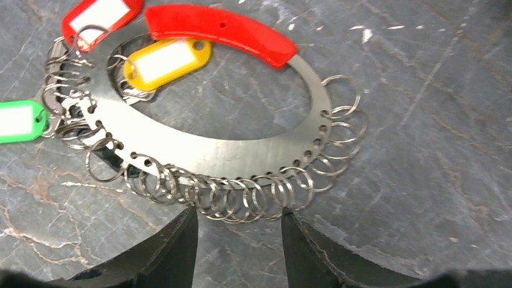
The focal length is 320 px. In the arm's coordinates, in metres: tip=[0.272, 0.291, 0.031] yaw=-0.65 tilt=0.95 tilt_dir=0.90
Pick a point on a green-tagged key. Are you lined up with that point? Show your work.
Green-tagged key: pixel (4, 122)
Where the gripper would land if lowered straight down: (238, 212)
Error right in the picture ≈ -0.124 m
Error up in the picture ≈ 0.048 m
Picture right, in the arm's axes = (cos(yaw), sin(yaw)) = (cos(-0.65), sin(-0.65)) = (0.796, -0.605)
Picture up, in the arm's axes = (-sin(yaw), cos(yaw)) = (0.605, 0.796)
Move = error right × picture right + error up × picture up = -0.124 × (0.796, -0.605) + 0.048 × (0.605, 0.796) = (-0.070, 0.113) m
Target = tip + move = (0.272, 0.291) + (-0.070, 0.113) = (0.202, 0.404) m
Length of the move = √((-0.070)² + 0.113²) = 0.133 m
Lined up (within 0.02 m)? 0.133 ≥ 0.02, so no
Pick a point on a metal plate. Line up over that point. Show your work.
Metal plate: pixel (219, 158)
Where the gripper would land if lowered straight down: (238, 212)
Error right in the picture ≈ -0.010 m
Error up in the picture ≈ 0.029 m
Picture right, in the arm's axes = (cos(yaw), sin(yaw)) = (cos(-0.65), sin(-0.65)) = (0.796, -0.605)
Picture up, in the arm's axes = (-sin(yaw), cos(yaw)) = (0.605, 0.796)
Move = error right × picture right + error up × picture up = -0.010 × (0.796, -0.605) + 0.029 × (0.605, 0.796) = (0.010, 0.029) m
Target = tip + move = (0.272, 0.291) + (0.010, 0.029) = (0.282, 0.320) m
Length of the move = √(0.010² + 0.029²) = 0.031 m
Lined up before moving (within 0.02 m)? 0.031 ≥ 0.02, so no
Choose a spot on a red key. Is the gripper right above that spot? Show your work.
Red key: pixel (108, 14)
Where the gripper would land if lowered straight down: (238, 212)
Error right in the picture ≈ -0.070 m
Error up in the picture ≈ 0.106 m
Picture right, in the arm's axes = (cos(yaw), sin(yaw)) = (cos(-0.65), sin(-0.65)) = (0.796, -0.605)
Picture up, in the arm's axes = (-sin(yaw), cos(yaw)) = (0.605, 0.796)
Move = error right × picture right + error up × picture up = -0.070 × (0.796, -0.605) + 0.106 × (0.605, 0.796) = (0.008, 0.127) m
Target = tip + move = (0.272, 0.291) + (0.008, 0.127) = (0.280, 0.418) m
Length of the move = √(0.008² + 0.127²) = 0.127 m
Lined up (within 0.02 m)? 0.127 ≥ 0.02, so no
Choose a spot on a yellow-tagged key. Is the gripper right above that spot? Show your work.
Yellow-tagged key: pixel (171, 58)
Where the gripper would land if lowered straight down: (238, 212)
Error right in the picture ≈ -0.035 m
Error up in the picture ≈ 0.081 m
Picture right, in the arm's axes = (cos(yaw), sin(yaw)) = (cos(-0.65), sin(-0.65)) = (0.796, -0.605)
Picture up, in the arm's axes = (-sin(yaw), cos(yaw)) = (0.605, 0.796)
Move = error right × picture right + error up × picture up = -0.035 × (0.796, -0.605) + 0.081 × (0.605, 0.796) = (0.021, 0.086) m
Target = tip + move = (0.272, 0.291) + (0.021, 0.086) = (0.293, 0.377) m
Length of the move = √(0.021² + 0.086²) = 0.089 m
Lined up (within 0.02 m)? 0.089 ≥ 0.02, so no
